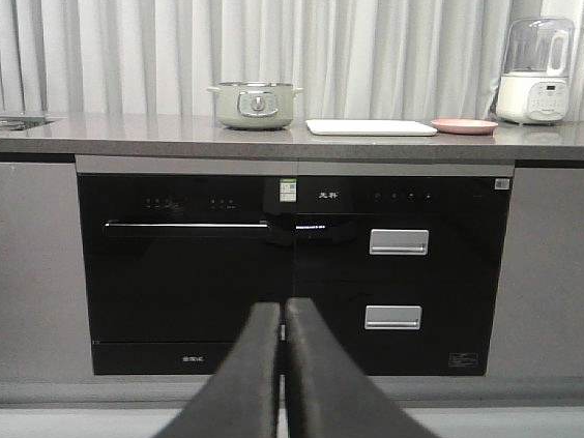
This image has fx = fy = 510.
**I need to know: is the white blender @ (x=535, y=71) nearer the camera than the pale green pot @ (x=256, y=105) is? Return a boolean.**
False

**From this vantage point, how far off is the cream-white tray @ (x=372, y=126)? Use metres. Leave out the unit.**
1.645

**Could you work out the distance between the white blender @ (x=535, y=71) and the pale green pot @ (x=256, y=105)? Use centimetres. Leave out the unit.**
102.7

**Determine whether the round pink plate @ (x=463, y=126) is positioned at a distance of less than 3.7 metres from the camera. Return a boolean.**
True

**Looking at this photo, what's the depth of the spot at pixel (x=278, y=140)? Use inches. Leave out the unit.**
55.3

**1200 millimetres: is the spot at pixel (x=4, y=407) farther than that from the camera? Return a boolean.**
True

